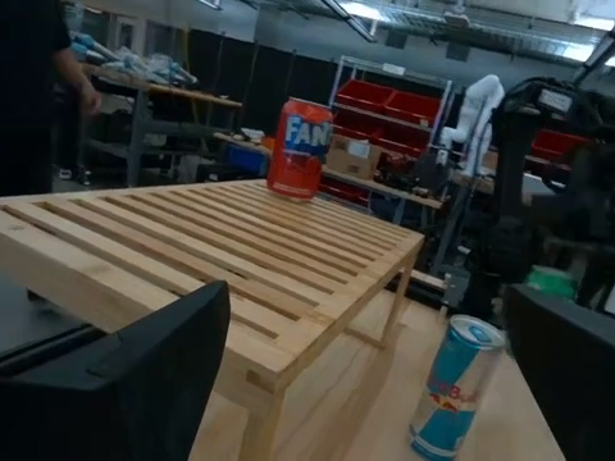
**Question:** Which one is more in the foreground, the shelf located at x=182, y=243 or pixel x=87, y=355?
**Answer:** Pixel x=87, y=355.

**Question:** Is pixel x=155, y=113 less than 8.1 meters out from the lens? Write 1 for yes and 0 for no.
**Answer:** 1

**Question:** What's the depth of pixel x=411, y=39 in this frame?
**Answer:** Roughly 4.641 meters.

**Question:** Is pixel x=165, y=65 more distant from the camera than 2 meters? Write 1 for yes and 0 for no.
**Answer:** 1

**Question:** If you stretched a string from the shelf located at x=182, y=243 straight to pixel x=332, y=359, how long would it be?
**Answer:** That's roughly 0.290 meters.

**Question:** Does the camera see pixel x=287, y=131 from a shorter distance than pixel x=18, y=222? Write 1 for yes and 0 for no.
**Answer:** 0

**Question:** Determine the distance from pixel x=287, y=131 to pixel x=165, y=65.
**Answer:** Looks like 3.632 meters.

**Question:** Estimate the camera's range to pixel x=332, y=359.
**Answer:** Approximately 0.523 meters.

